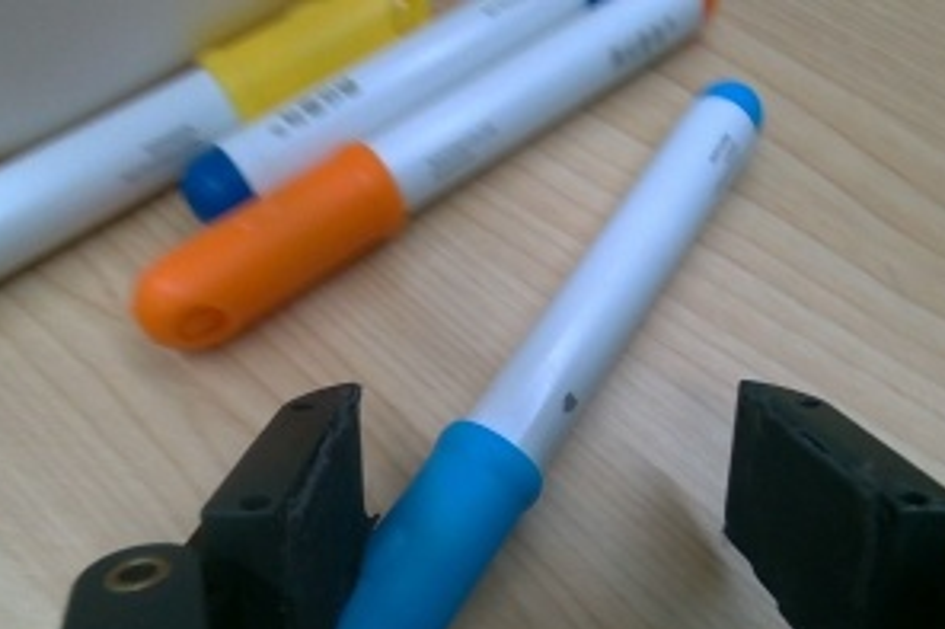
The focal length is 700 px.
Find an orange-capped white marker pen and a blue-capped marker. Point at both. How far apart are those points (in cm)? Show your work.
Orange-capped white marker pen: at (282, 244), depth ≈ 11.3 cm
Blue-capped marker: at (467, 499), depth ≈ 9.8 cm
Difference across the image ≈ 5.0 cm
Depth difference = 11.3 - 9.8 = 1.5 cm
Distance = sqrt(difference across the image^2 + depth difference^2) = sqrt(5.0^2 + 1.5^2) = 5.2 cm
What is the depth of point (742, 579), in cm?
11.0
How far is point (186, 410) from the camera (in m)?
0.116
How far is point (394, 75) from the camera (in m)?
0.127
